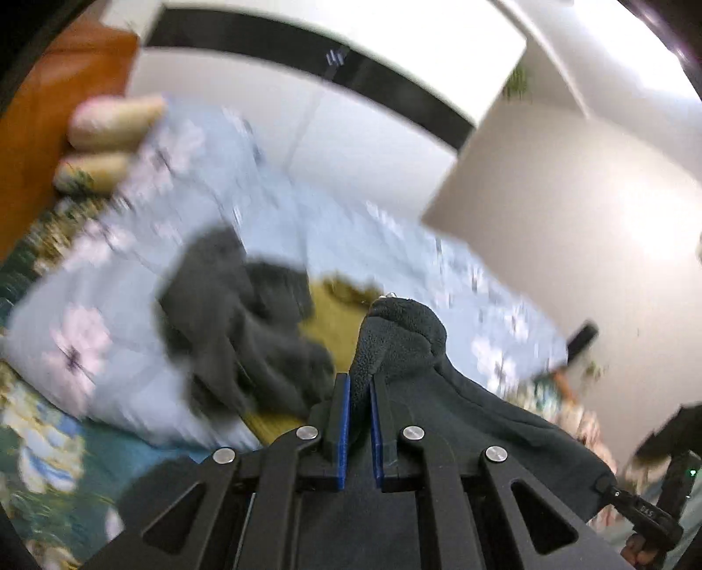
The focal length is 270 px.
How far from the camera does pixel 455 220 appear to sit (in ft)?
8.892

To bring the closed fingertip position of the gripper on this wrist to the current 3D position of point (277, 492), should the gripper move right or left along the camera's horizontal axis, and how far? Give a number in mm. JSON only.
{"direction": "left", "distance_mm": 18}

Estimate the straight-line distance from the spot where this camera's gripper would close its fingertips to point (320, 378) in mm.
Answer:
242

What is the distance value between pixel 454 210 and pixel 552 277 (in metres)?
1.375

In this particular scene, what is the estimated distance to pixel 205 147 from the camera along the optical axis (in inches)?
21.15

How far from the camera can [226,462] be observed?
6.1 cm

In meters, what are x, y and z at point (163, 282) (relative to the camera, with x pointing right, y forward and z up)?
(-0.311, 0.365, 0.036)

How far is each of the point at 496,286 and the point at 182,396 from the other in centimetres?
131.9

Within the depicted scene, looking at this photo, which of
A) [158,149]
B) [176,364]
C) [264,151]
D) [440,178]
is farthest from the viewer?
[440,178]

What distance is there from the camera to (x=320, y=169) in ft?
4.771

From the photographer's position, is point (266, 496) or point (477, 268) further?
point (477, 268)

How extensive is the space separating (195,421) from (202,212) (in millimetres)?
450

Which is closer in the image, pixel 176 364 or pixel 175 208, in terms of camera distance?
pixel 176 364

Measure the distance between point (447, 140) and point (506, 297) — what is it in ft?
3.797

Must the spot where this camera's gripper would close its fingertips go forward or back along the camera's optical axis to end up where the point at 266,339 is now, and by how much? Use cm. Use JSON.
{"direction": "forward", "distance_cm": 20.3}

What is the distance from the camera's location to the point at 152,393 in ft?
0.885

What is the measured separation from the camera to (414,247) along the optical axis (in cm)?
121.4

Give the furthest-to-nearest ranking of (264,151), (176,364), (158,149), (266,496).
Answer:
1. (264,151)
2. (158,149)
3. (176,364)
4. (266,496)

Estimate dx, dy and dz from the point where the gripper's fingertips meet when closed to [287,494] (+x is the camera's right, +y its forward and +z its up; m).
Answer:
(-0.015, -0.079, -0.010)

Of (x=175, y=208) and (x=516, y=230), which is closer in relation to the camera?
(x=175, y=208)

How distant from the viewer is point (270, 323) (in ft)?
1.168

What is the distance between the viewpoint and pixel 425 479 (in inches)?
2.24

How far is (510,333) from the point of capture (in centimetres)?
95.0

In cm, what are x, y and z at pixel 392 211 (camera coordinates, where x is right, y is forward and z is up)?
(28.1, 183.2, 65.7)

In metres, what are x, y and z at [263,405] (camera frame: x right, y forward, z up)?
(-0.117, 0.325, -0.134)

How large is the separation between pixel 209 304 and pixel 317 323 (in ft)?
0.645

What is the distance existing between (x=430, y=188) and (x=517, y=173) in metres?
1.120
